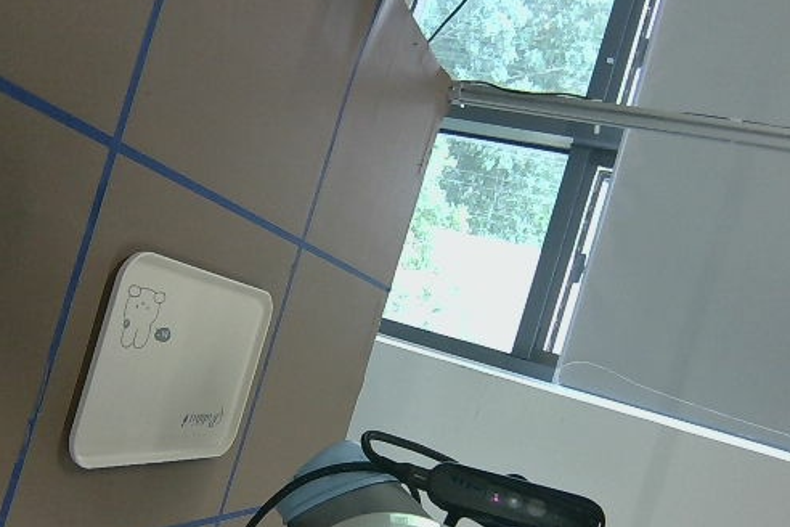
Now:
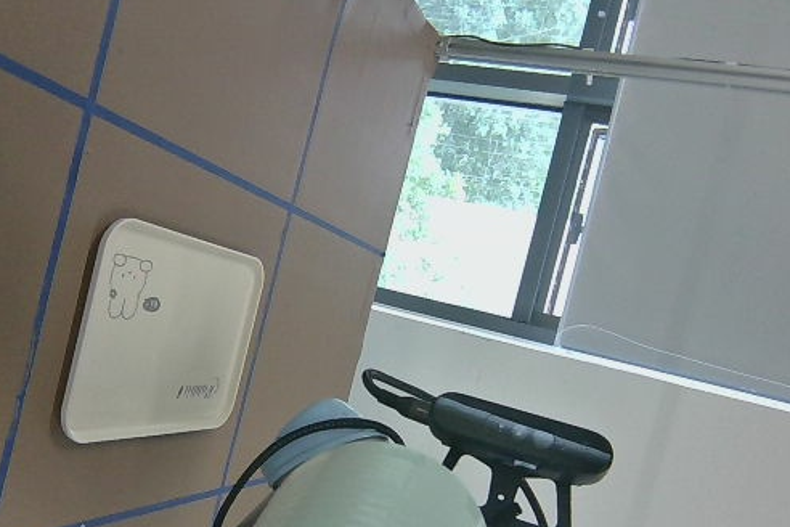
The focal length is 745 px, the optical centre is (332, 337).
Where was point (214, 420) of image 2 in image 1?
[216, 448]
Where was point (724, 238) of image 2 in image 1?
[725, 285]
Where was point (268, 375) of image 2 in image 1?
[271, 405]
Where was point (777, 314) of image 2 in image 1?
[775, 362]
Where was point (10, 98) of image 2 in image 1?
[41, 136]
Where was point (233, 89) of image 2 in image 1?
[252, 129]
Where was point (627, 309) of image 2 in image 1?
[626, 350]
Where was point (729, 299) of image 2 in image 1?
[728, 346]
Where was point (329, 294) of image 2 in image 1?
[334, 327]
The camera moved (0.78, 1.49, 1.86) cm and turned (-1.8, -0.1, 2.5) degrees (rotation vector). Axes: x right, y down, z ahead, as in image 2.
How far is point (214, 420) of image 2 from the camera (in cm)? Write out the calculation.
In image 1: (216, 448)
Lens distortion: small
With the camera's turn undone = (216, 448) rotated by (1.8, 0.1, -2.5) degrees = (222, 429)
Shift in y = 429 - 420 = 9 px, too small to triangulate
Depth by eye ≈ 95.7 cm
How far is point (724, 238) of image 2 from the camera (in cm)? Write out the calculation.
In image 1: (725, 285)
Lens distortion: small
With the camera's turn undone = (725, 285) rotated by (1.8, 0.1, -2.5) degrees = (725, 244)
Shift in y = 244 - 238 = 6 px, too small to triangulate
Depth by eye ≈ 206.2 cm
